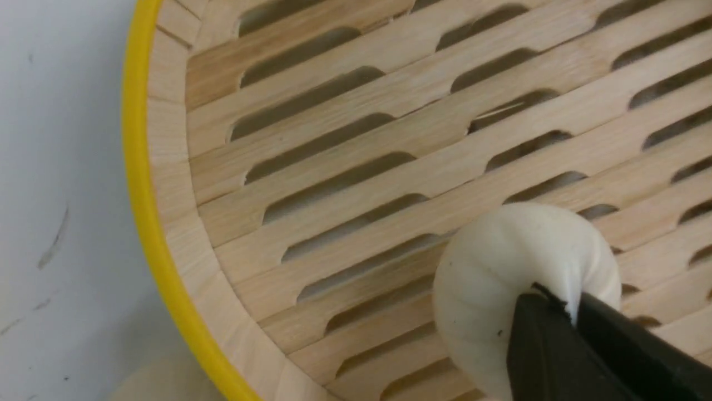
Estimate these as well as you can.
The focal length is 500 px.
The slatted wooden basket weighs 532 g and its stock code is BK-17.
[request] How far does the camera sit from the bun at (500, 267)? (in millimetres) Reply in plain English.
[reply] Around 122 mm.
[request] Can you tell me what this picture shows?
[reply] A dark gripper is at a pale, round, bun-like object over a round, slatted wooden basket with a yellow rim, on a light surface.
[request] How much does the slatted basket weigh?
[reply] The slatted basket weighs 532 g.
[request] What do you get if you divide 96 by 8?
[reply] Dividing 96 by 8 gives 12.
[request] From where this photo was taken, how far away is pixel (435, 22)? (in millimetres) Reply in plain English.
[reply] It's 158 mm away.
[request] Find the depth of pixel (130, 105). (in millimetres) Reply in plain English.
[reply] About 120 mm from the camera.
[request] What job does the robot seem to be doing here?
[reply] Moving a bun-like item at a slatted basket
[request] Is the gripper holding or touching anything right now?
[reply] Yes, its dark fingers are at a pale, round, bun-like object.
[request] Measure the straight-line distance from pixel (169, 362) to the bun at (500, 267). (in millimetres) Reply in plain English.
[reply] Roughly 121 mm in a straight line.
